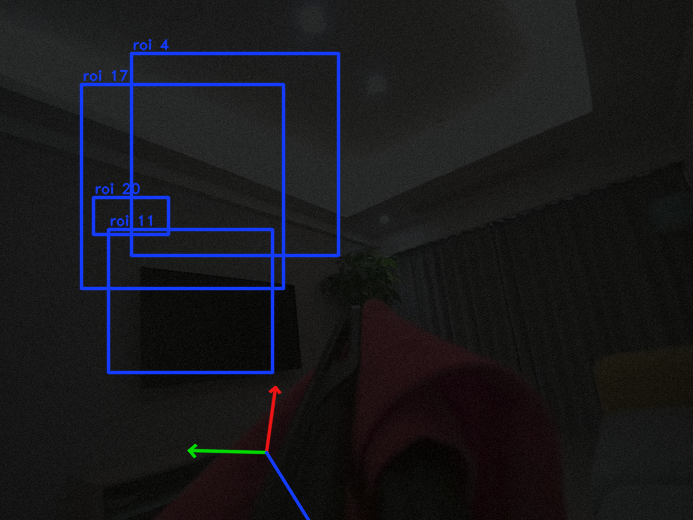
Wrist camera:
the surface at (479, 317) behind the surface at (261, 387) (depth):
0.84 meters.
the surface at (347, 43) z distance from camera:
1.78 meters.
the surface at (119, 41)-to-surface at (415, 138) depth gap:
0.83 meters.
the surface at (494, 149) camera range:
2.69 meters.
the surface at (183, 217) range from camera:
2.53 meters.
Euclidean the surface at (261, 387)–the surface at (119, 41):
2.16 meters.
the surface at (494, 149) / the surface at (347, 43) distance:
1.44 meters.
